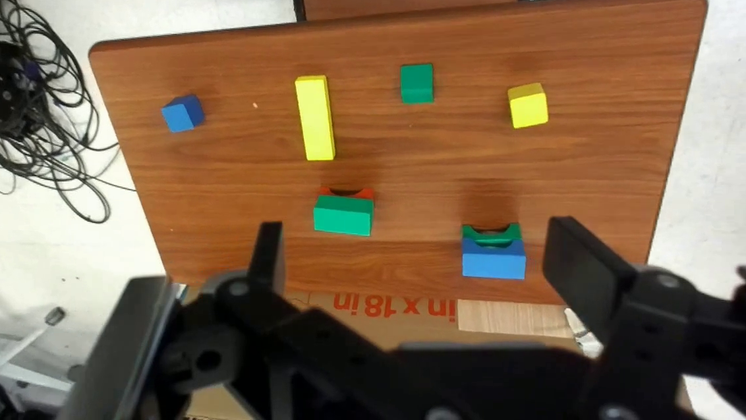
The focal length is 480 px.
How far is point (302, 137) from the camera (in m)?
0.534
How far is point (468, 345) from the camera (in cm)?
9.8
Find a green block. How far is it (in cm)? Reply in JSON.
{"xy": [415, 74], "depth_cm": 46.0}
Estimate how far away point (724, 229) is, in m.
1.298
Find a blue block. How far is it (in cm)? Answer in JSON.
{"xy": [184, 114], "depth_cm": 51.8}
